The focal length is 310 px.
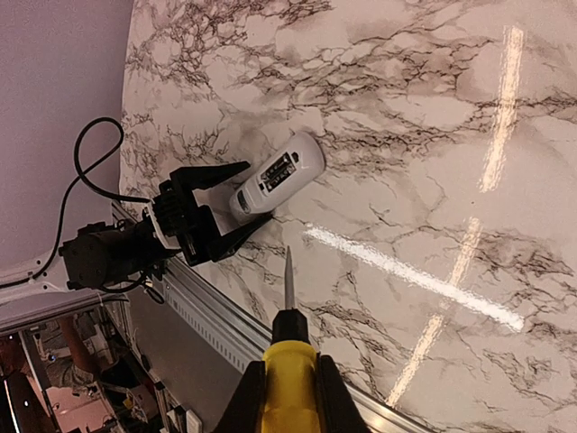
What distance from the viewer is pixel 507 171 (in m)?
0.18

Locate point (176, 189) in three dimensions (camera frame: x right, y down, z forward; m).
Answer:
(-0.113, -0.026, 0.322)

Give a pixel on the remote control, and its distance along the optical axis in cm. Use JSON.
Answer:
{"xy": [280, 172], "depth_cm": 30.6}

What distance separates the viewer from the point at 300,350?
90mm

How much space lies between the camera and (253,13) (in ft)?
1.04

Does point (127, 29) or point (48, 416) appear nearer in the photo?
point (127, 29)

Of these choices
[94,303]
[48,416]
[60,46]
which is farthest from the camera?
[48,416]

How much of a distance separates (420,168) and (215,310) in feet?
1.25

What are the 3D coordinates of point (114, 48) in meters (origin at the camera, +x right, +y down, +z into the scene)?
(-0.401, -0.397, 0.599)

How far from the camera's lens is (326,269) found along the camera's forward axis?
315 millimetres

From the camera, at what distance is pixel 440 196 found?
225 mm

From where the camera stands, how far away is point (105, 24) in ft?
1.84

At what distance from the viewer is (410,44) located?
213mm

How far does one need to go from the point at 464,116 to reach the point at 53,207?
0.82 metres

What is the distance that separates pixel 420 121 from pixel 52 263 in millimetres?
441

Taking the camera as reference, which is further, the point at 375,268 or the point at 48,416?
the point at 48,416

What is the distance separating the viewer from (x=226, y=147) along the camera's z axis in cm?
38.9

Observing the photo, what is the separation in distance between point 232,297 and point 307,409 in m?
0.38
